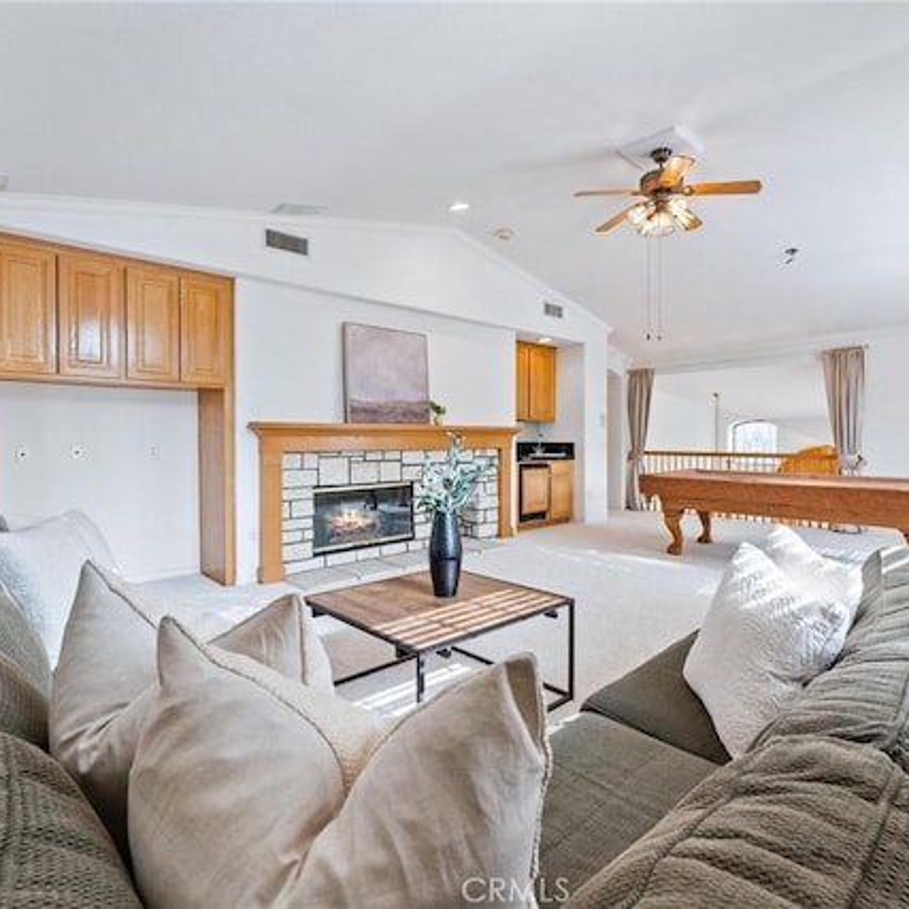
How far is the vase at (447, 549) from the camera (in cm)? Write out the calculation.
Edges: (445, 510), (445, 598)
Actual size ~ 39.2 cm
Apparent size = 598 - 510 = 88 px
Focal length ~ 580 px
Distance from the camera = focal length * actual size / apparent size = 580 * 39.2 / 88 = 258.4 cm
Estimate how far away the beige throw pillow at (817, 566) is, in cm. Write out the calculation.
Edges: (763, 537), (861, 600)
Actual size ~ 34.7 cm
Apparent size = sqrt((861 - 763)**2 + (600 - 537)**2) = 117 px
Distance from the camera = focal length * actual size / apparent size = 580 * 34.7 / 117 = 172.0 cm
